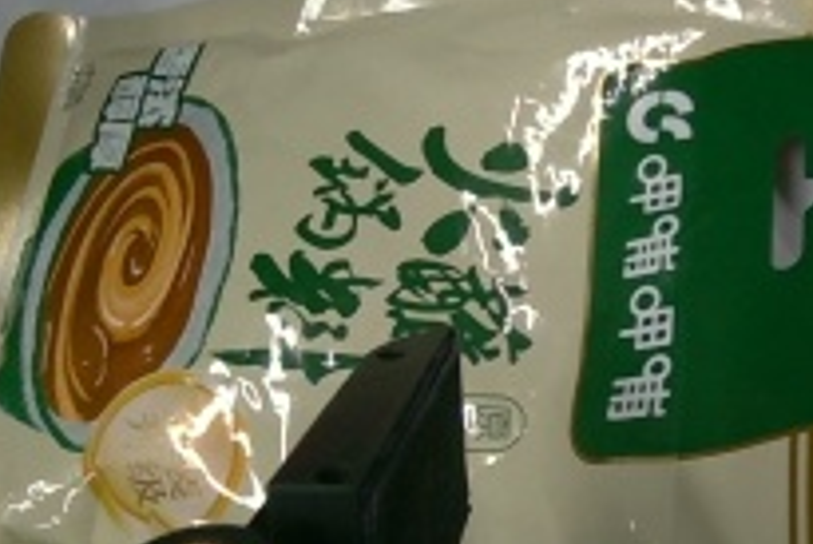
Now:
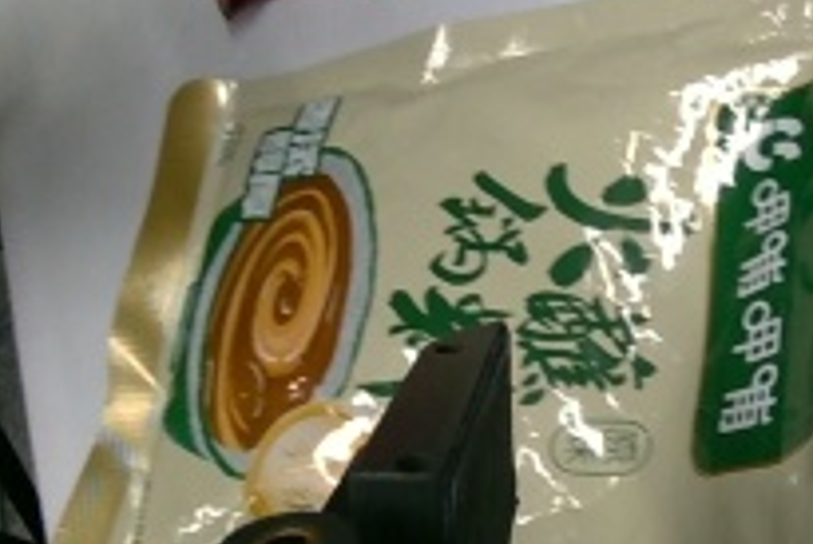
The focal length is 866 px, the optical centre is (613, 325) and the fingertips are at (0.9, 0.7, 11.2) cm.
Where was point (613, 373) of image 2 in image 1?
[486, 346]
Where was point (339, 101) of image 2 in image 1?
[202, 47]
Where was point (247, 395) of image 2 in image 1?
[90, 361]
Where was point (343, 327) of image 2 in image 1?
[198, 291]
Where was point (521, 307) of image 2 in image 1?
[392, 275]
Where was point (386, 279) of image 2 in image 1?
[248, 241]
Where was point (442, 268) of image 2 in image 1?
[309, 231]
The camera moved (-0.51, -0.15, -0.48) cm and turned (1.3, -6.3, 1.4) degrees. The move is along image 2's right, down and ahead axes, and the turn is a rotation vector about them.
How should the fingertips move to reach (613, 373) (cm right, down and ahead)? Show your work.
In image 1: (486, 346)
Lens distortion: small
Without the rotation = (486, 346) rotated by (-1.3, 6.3, -1.4) degrees = (583, 367)
Shift in x = 583 − 613 = -30 px
Pixels from centre = 583 − 613 = -30 px
Depth = (focal length × move right − pixels from centre × move ahead) ÷ shift = (866 × (-0.51) − (-30) × (-0.48)) ÷ (-30) = (-441.66 − 14.4) ÷ (-30) = -456.06 ÷ (-30) = 15.2 cm
Right of the camera = (x − centre x) × depth ÷ focal length = (613 − 613) × 15.2 ÷ 866 = 0.0 cm
Down from the camera = (y − centre y) × depth ÷ focal length = (373 − 325) × 15.2 ÷ 866 = 0.8 cm
From the fingertips = (right, down, depth) − fingertips = (0.0, 0.8, 15.2) − (0.9, 0.7, 11.2) = (-0.9, 0.1, 4.0) cm
Is that point where the fingertips would close? no
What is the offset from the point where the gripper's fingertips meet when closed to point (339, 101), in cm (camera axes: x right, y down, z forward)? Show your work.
In image 1: (202, 47)
Lens distortion: small, but the point shifts too little to triangulate reliably
Estimated depth ≈ 19.3 cm
Right of the camera = (x − centre x) × depth ÷ focal length = (339 − 613) × 19.3 ÷ 866 = -6.1 cm
Down from the camera = (y − centre y) × depth ÷ focal length = (101 − 325) × 19.3 ÷ 866 = -5.0 cm
From the fingertips = (right, down, depth) − fingertips = (-6.1, -5.0, 19.3) − (0.9, 0.7, 11.2) = (-7.0, -5.7, 8.1) cm
Is that point where the fingertips would close? no
